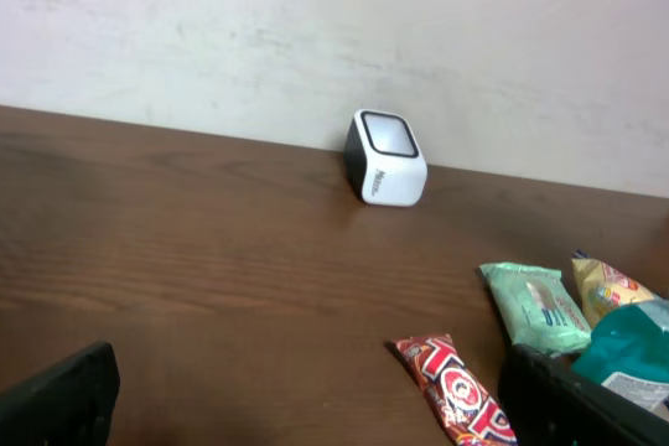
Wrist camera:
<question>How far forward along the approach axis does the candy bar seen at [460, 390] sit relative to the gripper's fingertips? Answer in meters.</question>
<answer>0.13</answer>
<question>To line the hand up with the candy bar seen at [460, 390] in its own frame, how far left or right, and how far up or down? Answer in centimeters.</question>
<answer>right 11 / down 15</answer>
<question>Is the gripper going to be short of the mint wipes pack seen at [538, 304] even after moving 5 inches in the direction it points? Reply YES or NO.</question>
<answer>YES</answer>
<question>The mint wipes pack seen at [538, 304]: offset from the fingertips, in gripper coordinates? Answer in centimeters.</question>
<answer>right 21 / down 15 / forward 22</answer>
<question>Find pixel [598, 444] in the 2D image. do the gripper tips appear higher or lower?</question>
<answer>higher</answer>
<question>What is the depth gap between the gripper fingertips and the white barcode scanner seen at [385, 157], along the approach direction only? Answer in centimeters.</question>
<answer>41</answer>
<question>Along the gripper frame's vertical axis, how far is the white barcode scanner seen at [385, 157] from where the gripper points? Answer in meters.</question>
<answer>down 0.07</answer>
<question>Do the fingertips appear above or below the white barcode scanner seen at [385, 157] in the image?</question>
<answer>below</answer>
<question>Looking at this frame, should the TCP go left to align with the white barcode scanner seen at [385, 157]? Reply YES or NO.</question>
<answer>NO</answer>
